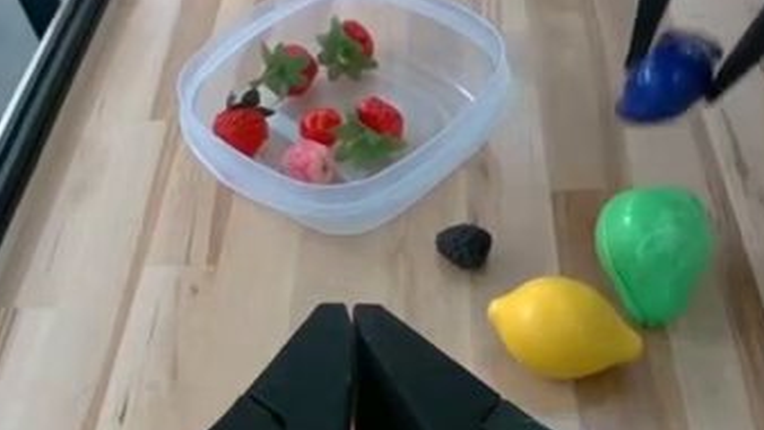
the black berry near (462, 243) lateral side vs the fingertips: right
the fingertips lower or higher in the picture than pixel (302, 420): higher
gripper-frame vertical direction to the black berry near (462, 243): down
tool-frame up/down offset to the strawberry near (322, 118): down by 4.3 centimeters
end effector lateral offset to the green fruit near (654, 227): right by 14.6 centimeters
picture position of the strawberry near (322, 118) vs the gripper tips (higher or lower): higher
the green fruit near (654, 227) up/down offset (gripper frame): down by 5.8 centimeters
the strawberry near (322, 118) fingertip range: 35.3 centimeters
